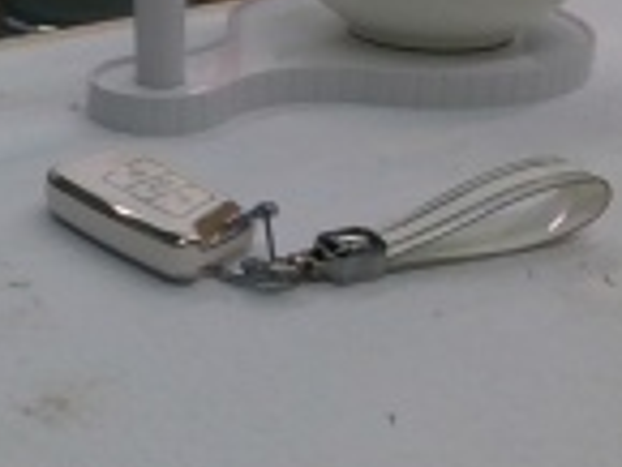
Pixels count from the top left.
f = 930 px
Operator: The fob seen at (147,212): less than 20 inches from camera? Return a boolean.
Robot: true
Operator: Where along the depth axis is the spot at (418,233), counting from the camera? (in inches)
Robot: The depth is 10.9 inches.
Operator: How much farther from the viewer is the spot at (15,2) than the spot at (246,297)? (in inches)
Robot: The gap is 38.9 inches.
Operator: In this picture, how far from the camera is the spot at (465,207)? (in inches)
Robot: 11.1 inches or so.
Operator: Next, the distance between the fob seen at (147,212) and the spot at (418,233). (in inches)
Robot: Looks like 3.0 inches.
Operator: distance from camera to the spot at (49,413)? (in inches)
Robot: 7.9 inches or so.
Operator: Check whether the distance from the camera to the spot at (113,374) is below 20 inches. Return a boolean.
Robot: true
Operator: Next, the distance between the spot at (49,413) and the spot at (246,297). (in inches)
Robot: ~2.7 inches
